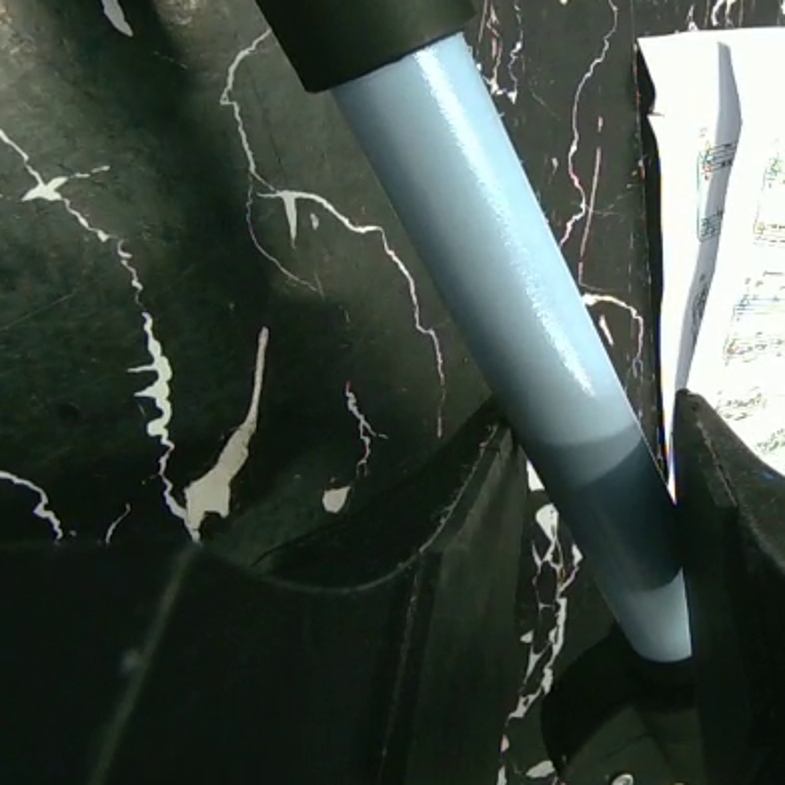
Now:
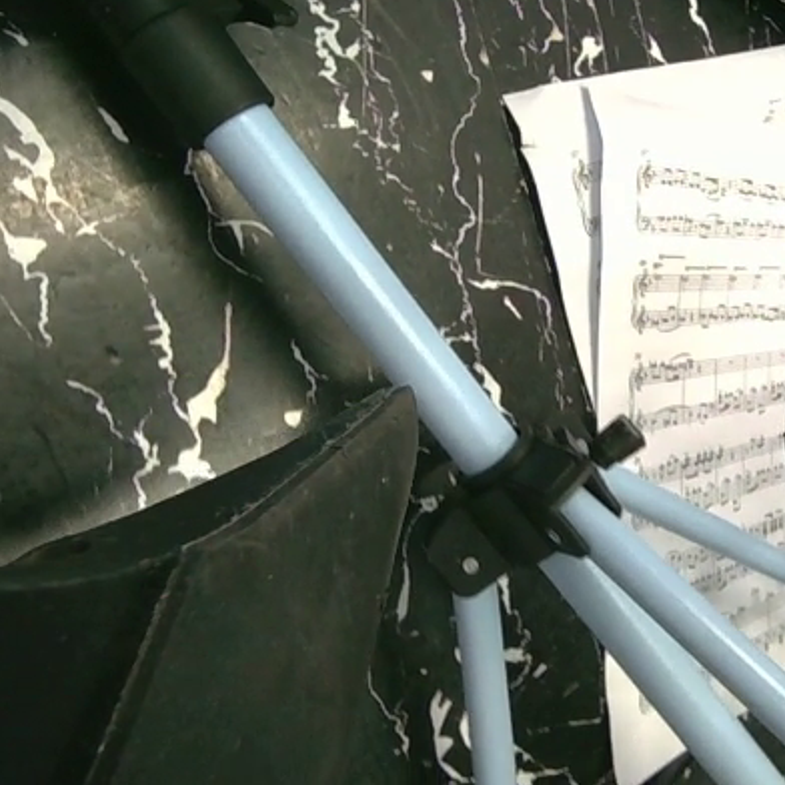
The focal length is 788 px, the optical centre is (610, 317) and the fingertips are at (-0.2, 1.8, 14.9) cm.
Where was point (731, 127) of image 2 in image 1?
out of view
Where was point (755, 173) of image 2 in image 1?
out of view
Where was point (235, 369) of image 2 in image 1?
[261, 432]
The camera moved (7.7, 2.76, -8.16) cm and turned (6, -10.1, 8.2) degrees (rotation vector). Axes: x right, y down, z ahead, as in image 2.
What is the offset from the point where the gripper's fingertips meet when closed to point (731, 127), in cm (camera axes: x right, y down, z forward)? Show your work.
In image 1: out of view, so can't triangulate
Depth ≈ 38.1 cm
Right of the camera = (x − centre x) × depth / focal length = (731 − 610) × 38.1 / 788 = 5.9 cm
Down from the camera = (y − centre y) × depth / focal length = (127 − 317) × 38.1 / 788 = -9.2 cm
From the fingertips = (right, down, depth) − fingertips = (5.9, -9.2, 38.1) − (-0.2, 1.8, 14.9) = (6.1, -11.0, 23.2) cm
Between the fingers? no
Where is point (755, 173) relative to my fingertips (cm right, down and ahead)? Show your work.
In image 1: out of view, so can't triangulate
Depth ≈ 38.2 cm
Right of the camera = (x − centre x) × depth / focal length = (755 − 610) × 38.2 / 788 = 7.0 cm
Down from the camera = (y − centre y) × depth / focal length = (173 − 317) × 38.2 / 788 = -7.0 cm
From the fingertips = (right, down, depth) − fingertips = (7.0, -7.0, 38.2) − (-0.2, 1.8, 14.9) = (7.2, -8.8, 23.3) cm
Between the fingers? no
